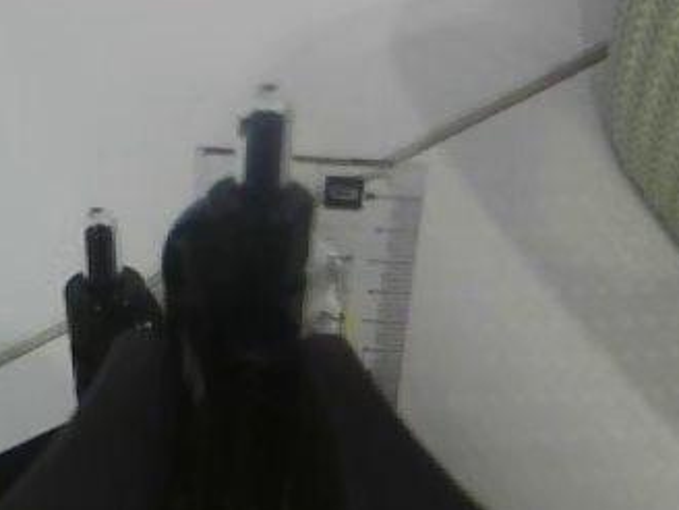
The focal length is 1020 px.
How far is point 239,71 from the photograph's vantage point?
1.097ft

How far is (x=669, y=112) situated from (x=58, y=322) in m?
0.171

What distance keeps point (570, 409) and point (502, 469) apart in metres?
0.026

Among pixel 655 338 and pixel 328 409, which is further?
pixel 655 338

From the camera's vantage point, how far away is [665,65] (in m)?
0.265

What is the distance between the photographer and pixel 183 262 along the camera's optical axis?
0.108m

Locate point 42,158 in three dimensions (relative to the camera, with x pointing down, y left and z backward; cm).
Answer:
(-2.9, 9.2, -30.9)

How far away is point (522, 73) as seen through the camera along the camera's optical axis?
1.125 ft

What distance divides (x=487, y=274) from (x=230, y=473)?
0.192m

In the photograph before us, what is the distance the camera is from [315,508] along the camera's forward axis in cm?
10.0

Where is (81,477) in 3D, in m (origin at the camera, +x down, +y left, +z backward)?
(0.019, 0.022, -0.087)

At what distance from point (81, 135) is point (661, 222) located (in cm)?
17.7

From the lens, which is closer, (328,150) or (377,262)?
(377,262)

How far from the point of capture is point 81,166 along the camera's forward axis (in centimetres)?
30.8

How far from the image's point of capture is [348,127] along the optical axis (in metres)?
0.325

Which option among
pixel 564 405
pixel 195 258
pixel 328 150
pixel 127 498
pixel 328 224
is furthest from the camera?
pixel 328 150

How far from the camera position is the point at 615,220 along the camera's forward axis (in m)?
0.313

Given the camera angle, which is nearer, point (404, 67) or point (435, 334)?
point (435, 334)

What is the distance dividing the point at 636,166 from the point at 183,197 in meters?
0.131

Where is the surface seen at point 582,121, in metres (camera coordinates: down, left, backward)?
(-0.043, -0.077, -0.333)

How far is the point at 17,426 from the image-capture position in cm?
26.3

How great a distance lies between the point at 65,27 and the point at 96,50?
0.053 feet

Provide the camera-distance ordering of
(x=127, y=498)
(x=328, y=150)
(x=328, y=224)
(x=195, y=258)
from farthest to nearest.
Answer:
(x=328, y=150)
(x=328, y=224)
(x=195, y=258)
(x=127, y=498)
